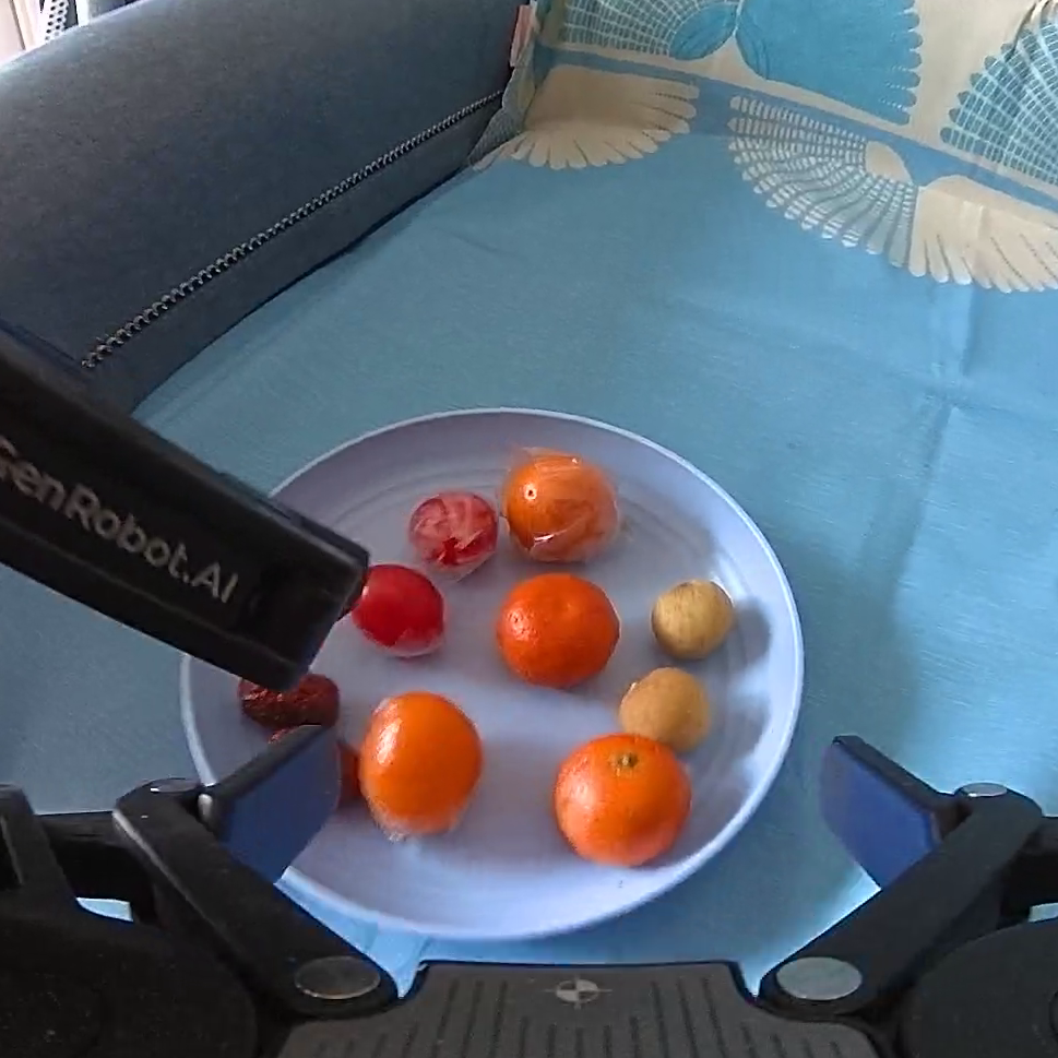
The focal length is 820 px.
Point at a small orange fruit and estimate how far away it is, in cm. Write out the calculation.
Location: (420, 756)
Endpoints: (358, 765), (482, 765)
Apparent size = 482 - 358 = 124 px
True size ≈ 3.5 cm
Distance from the camera = focal length · true size / apparent size = 820 · 3.5 / 124 = 23.1 cm
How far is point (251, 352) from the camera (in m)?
0.365
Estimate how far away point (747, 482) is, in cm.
33.6
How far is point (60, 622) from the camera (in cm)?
26.6
